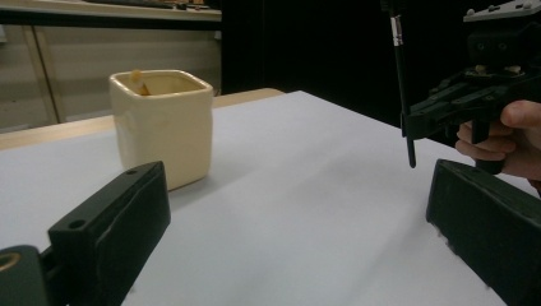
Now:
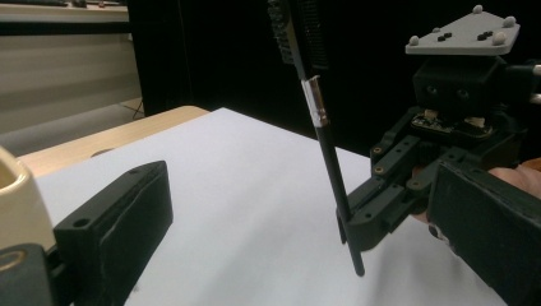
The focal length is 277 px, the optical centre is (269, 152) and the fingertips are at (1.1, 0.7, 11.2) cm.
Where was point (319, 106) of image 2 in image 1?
[398, 32]
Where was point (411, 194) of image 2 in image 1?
[453, 108]
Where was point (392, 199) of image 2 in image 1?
[439, 106]
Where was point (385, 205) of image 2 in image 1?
[434, 108]
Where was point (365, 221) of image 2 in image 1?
[419, 114]
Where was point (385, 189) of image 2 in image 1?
[436, 103]
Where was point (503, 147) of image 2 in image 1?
[529, 82]
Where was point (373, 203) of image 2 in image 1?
[426, 108]
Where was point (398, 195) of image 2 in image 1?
[444, 106]
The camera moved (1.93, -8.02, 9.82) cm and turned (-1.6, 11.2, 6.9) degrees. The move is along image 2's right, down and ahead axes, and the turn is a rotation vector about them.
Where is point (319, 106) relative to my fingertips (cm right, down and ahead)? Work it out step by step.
Same point in image 1: (398, 32)
Lens distortion: small
Corrected for the turn = (398, 32) rotated by (1.6, -11.2, -6.9) degrees = (324, 20)
Disparity in y = 20 - 106 = -86 px
Pixels from centre = 20 - 152 = -132 px
Depth = (focal length · move down - pixels from centre · move ahead) / disparity = (277 · (-8.02) - (-132) · 9.82) / (-86) = (-2221.54 - (-1296.24)) / (-86) = -925.3 / (-86) = 10.8 cm
Right of the camera = (x - centre x) · depth / focal length = (319 - 269) · 10.8 / 277 = 1.9 cm
Down from the camera = (y - centre y) · depth / focal length = (106 - 152) · 10.8 / 277 = -1.8 cm
Offset = (right, down, depth) - fingertips = (1.9, -1.8, 10.8) - (1.1, 0.7, 11.2) = (0.8, -2.5, -0.4) cm
Between the fingers? no
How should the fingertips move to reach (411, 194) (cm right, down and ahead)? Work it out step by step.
Same point in image 1: (453, 108)
Lens distortion: small
Corrected for the turn = (453, 108) rotated by (1.6, -11.2, -6.9) degrees = (378, 88)
Disparity in y = 88 - 194 = -106 px
Pixels from centre = 88 - 152 = -64 px
Depth = (focal length · move down - pixels from centre · move ahead) / disparity = (277 · (-8.02) - (-64) · 9.82) / (-106) = (-2221.54 - (-628.48)) / (-106) = -1593.06 / (-106) = 15.0 cm
Right of the camera = (x - centre x) · depth / focal length = (411 - 269) · 15.0 / 277 = 7.7 cm
Down from the camera = (y - centre y) · depth / focal length = (194 - 152) · 15.0 / 277 = 2.3 cm
Offset = (right, down, depth) - fingertips = (7.7, 2.3, 15.0) - (1.1, 0.7, 11.2) = (6.6, 1.6, 3.8) cm
Between the fingers? no
